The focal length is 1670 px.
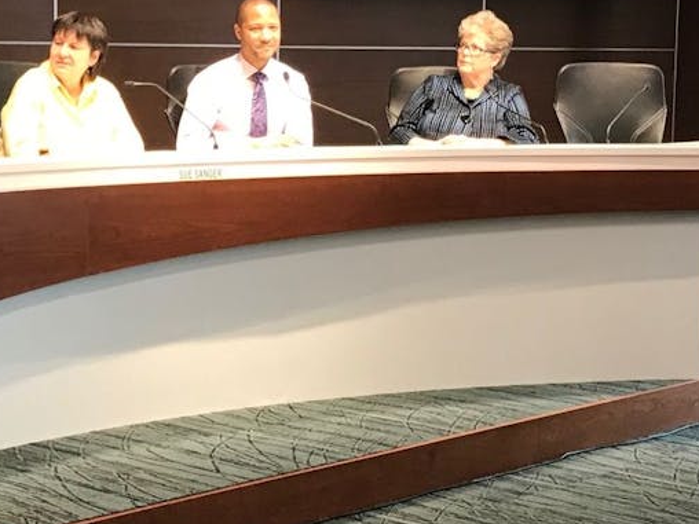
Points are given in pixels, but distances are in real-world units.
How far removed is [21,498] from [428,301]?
1.64 m

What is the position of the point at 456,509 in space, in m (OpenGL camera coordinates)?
(0.27, -0.62, -4.26)

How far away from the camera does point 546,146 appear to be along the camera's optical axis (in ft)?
17.3

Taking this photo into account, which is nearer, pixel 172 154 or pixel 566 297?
pixel 172 154

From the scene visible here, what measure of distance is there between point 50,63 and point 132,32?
2.55 meters

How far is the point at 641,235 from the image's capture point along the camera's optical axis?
537 cm

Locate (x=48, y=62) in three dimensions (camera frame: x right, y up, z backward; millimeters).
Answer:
(-924, 612, -5075)

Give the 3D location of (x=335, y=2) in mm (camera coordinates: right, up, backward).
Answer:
(-72, 1295, -8276)

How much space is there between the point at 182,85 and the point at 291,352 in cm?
143

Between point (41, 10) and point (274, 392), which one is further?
point (41, 10)

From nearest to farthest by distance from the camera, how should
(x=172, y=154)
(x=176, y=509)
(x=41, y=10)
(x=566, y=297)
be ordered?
(x=176, y=509), (x=172, y=154), (x=566, y=297), (x=41, y=10)

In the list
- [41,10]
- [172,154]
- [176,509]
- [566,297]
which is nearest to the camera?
[176,509]

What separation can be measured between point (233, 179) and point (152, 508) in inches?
48.3

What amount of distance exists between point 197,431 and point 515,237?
124 centimetres

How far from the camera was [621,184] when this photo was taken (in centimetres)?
525

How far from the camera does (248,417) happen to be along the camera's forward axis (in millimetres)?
4832

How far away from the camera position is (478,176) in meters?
5.10

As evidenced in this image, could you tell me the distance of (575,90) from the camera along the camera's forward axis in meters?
6.09

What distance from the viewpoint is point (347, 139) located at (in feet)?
27.3

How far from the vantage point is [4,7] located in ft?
23.4

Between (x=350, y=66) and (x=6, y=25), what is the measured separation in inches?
76.0

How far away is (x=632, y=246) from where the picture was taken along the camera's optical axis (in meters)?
5.38

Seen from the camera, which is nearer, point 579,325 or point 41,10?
point 579,325
